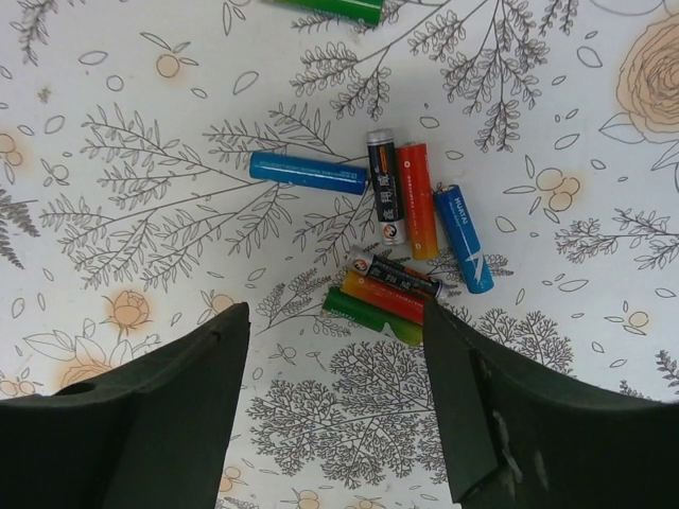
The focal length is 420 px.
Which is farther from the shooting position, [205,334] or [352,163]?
[352,163]

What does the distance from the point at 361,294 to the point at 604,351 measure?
10.7 centimetres

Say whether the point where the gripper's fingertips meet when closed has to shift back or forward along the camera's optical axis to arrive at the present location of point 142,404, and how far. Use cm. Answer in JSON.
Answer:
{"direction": "back", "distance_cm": 8.0}

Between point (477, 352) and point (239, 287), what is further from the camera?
point (239, 287)

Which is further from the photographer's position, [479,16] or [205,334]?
[479,16]

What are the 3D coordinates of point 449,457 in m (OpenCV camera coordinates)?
(0.030, 0.055, 0.115)

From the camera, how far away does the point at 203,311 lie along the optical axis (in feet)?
0.609

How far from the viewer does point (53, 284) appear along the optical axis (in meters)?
0.188

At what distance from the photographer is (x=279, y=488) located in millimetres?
217

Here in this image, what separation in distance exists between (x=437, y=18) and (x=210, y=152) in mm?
95

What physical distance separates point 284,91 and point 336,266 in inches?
2.77

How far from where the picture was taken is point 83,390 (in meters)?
0.073

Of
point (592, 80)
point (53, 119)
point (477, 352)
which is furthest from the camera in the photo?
point (53, 119)

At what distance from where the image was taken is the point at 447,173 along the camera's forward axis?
0.513 feet

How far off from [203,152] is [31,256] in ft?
0.316

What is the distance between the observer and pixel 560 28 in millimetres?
138

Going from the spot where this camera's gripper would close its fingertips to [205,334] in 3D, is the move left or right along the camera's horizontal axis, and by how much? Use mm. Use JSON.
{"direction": "left", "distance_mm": 34}

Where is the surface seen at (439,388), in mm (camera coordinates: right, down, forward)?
(30, 39, 124)

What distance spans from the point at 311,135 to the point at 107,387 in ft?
0.366

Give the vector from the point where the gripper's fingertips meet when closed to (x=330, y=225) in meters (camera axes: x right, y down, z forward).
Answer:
(-0.002, -0.033, 0.018)

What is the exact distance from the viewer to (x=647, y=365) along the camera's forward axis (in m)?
0.176

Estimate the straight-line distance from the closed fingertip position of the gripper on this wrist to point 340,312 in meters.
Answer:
0.022

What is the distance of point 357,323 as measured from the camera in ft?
0.594

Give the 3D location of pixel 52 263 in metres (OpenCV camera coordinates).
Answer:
(-0.128, 0.002, 0.184)

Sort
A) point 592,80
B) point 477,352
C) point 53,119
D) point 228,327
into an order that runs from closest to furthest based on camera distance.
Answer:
point 477,352 < point 228,327 < point 592,80 < point 53,119

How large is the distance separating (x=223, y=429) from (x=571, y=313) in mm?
142

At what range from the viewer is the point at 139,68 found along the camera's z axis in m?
0.154
